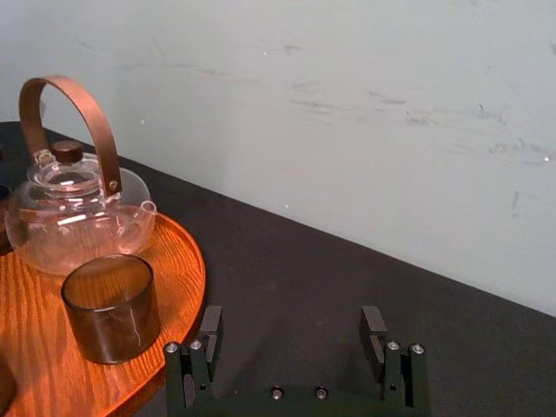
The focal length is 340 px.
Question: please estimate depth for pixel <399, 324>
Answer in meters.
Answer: approx. 0.327 m

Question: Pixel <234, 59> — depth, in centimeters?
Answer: approx. 43.4 cm

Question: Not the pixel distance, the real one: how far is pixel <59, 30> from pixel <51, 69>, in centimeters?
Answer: approx. 9.2 cm

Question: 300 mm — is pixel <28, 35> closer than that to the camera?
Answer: no

